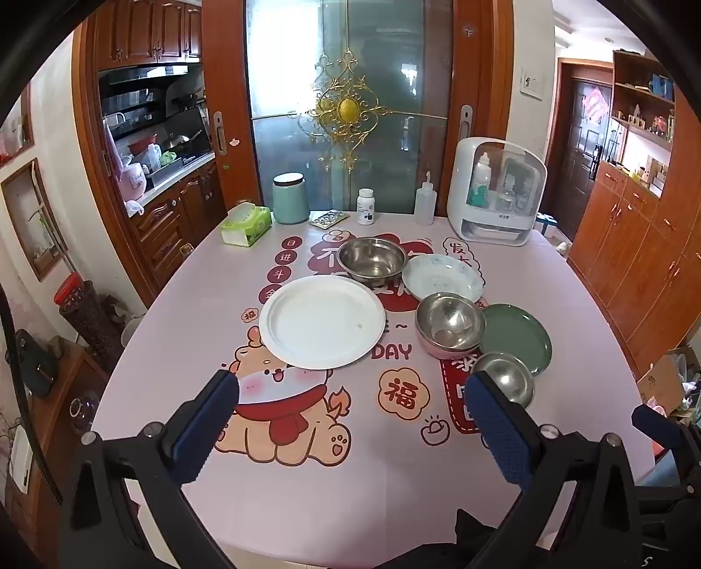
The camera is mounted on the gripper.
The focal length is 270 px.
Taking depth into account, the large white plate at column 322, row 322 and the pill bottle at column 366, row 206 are 39.7cm apart.
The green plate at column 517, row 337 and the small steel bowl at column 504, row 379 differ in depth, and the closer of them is the small steel bowl.
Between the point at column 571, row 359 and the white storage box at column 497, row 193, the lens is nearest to the point at column 571, row 359.
